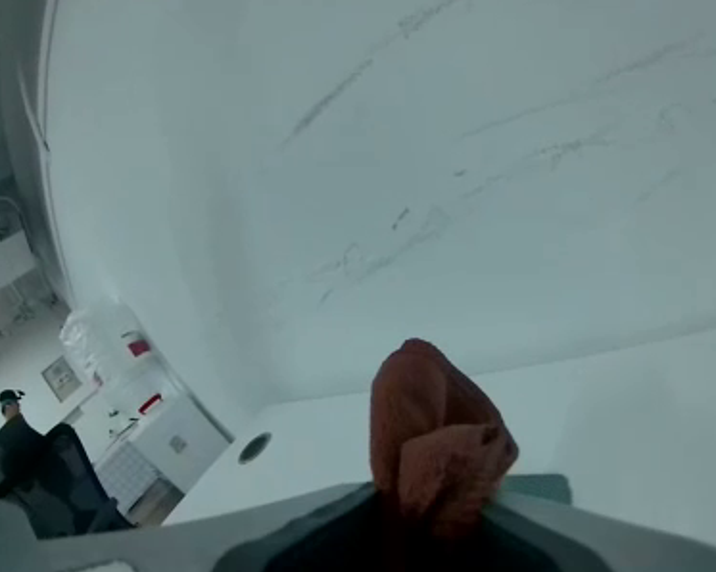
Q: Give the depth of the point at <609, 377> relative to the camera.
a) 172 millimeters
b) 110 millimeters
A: a
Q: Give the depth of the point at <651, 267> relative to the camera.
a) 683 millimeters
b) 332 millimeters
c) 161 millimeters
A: c
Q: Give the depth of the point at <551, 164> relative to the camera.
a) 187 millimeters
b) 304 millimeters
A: a
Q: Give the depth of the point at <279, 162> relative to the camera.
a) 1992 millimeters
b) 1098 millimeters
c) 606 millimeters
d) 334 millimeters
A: d
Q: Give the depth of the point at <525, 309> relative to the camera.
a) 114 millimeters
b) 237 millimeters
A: b
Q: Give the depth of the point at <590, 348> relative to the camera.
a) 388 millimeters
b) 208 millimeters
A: b
